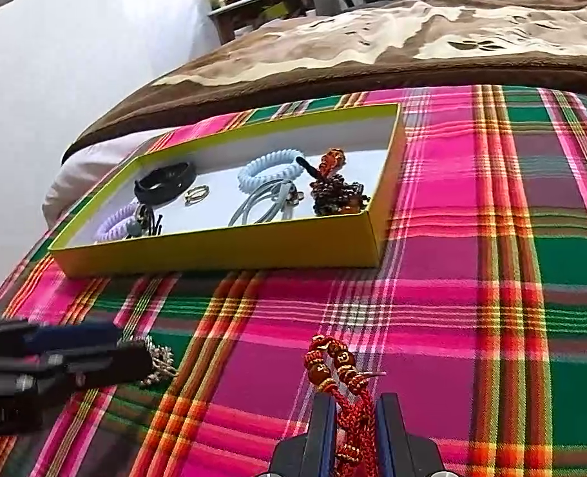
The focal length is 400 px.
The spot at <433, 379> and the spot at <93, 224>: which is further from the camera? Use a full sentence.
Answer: Of the spot at <433, 379> and the spot at <93, 224>, the more distant from the viewpoint is the spot at <93, 224>.
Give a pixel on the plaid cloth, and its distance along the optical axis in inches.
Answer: <516, 274>, 6.4 inches
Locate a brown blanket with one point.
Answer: <452, 42>
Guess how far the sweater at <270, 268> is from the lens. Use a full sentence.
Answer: I don't see any sweater in this image.
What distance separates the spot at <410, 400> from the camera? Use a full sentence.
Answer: The camera is separated from the spot at <410, 400> by 5.4 inches.
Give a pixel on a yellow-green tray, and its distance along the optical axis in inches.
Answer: <226, 254>, 8.9 inches
